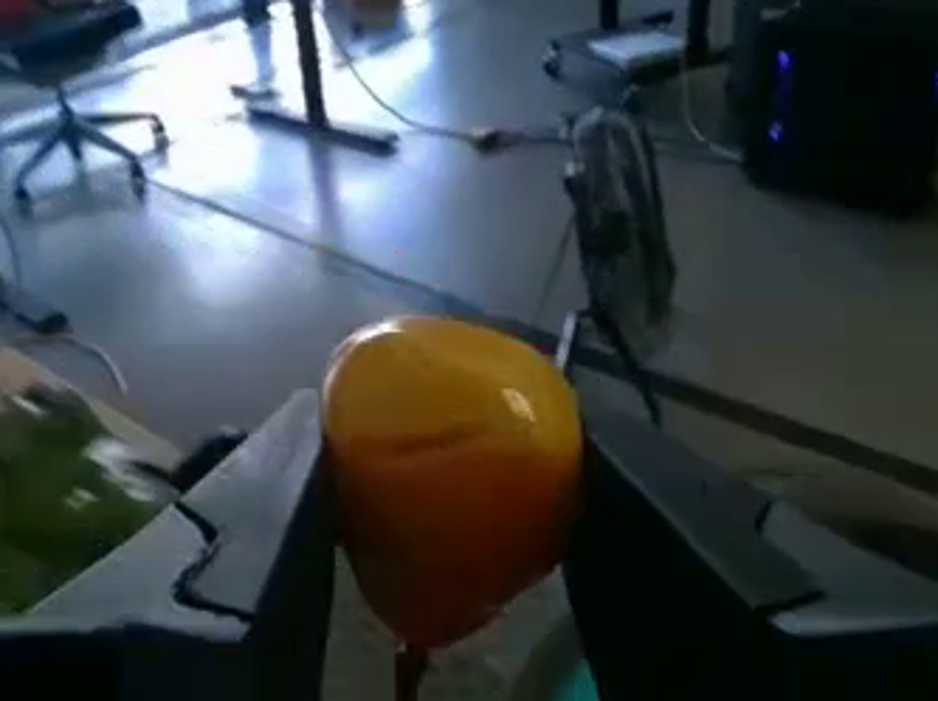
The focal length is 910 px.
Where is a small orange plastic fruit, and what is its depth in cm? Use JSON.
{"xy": [452, 418], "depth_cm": 8.9}
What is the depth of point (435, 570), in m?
0.09
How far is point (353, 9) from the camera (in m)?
4.13
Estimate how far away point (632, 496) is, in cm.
7.8
